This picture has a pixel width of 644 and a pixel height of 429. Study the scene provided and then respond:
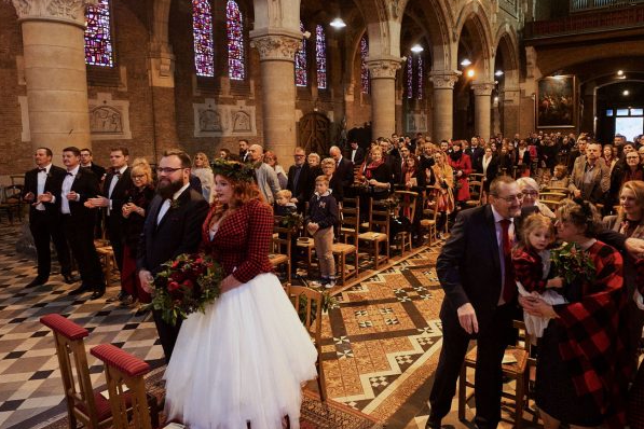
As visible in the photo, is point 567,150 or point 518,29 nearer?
point 567,150

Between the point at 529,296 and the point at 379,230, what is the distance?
5125 mm

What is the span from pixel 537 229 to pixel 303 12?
16.8 meters

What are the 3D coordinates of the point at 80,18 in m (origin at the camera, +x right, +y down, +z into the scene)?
(-3.31, -2.76, 6.34)

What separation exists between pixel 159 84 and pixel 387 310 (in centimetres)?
1059

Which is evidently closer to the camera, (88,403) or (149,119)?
(88,403)

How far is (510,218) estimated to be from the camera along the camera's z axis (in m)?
2.60

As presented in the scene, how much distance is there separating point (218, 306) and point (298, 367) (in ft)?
2.00

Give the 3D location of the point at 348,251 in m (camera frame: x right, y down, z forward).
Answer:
(0.40, 0.47, 5.89)

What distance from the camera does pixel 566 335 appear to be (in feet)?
7.39

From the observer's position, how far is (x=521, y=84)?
2142 centimetres

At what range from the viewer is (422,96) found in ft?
79.2

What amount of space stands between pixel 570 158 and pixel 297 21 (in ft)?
40.1

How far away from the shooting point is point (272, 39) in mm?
8996

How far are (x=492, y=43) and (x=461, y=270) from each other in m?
18.5

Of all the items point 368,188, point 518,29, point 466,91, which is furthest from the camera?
point 466,91

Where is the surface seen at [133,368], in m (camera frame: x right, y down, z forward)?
(-0.82, 0.67, 2.19)

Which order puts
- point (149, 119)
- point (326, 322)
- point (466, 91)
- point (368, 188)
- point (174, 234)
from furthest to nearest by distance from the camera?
point (466, 91), point (149, 119), point (368, 188), point (326, 322), point (174, 234)

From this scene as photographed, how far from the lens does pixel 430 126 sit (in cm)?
2499

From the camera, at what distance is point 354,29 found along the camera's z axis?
1805cm

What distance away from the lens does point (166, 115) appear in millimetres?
13129

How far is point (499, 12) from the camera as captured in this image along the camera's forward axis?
18481 millimetres

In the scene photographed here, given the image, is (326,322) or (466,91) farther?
(466,91)
